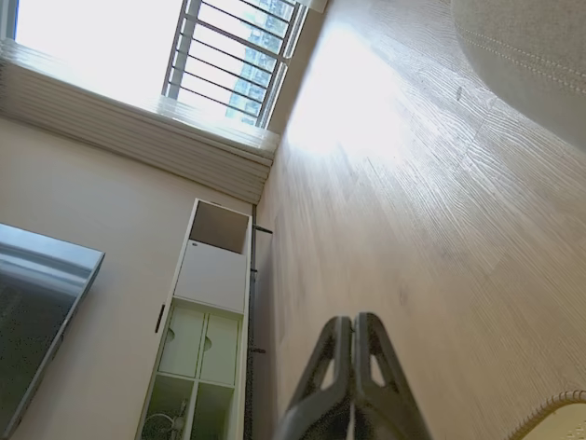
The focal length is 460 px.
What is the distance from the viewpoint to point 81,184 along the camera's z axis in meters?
3.208

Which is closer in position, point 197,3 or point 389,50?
point 389,50

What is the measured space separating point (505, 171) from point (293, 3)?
3062 mm

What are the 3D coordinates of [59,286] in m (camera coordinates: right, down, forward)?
(-1.080, 0.316, 2.253)

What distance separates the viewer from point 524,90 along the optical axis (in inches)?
12.66

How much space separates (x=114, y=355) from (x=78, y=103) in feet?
6.882

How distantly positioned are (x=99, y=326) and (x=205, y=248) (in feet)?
1.984

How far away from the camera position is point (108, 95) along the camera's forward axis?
136.97 inches

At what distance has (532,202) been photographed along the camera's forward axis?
28.06 inches

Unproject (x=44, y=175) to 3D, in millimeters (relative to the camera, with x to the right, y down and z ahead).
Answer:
(-1569, -273, 3136)

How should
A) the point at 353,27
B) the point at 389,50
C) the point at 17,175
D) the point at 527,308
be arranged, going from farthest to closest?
the point at 17,175 > the point at 353,27 > the point at 389,50 > the point at 527,308

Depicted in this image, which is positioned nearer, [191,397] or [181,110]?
[191,397]

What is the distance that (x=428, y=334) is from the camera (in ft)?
2.970

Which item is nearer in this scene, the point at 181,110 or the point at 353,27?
the point at 353,27

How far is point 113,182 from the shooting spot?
3.366 metres

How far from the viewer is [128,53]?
3625mm

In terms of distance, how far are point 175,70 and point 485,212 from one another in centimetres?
330.8

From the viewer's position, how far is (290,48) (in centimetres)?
352.5

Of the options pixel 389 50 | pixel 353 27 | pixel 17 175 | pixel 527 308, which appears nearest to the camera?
pixel 527 308

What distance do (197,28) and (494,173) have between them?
3209mm

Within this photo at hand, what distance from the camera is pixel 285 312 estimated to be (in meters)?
2.059

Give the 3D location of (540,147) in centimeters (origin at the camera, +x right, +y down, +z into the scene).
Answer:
(41.3, -12.1, 73.3)

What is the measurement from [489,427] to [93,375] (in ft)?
5.872
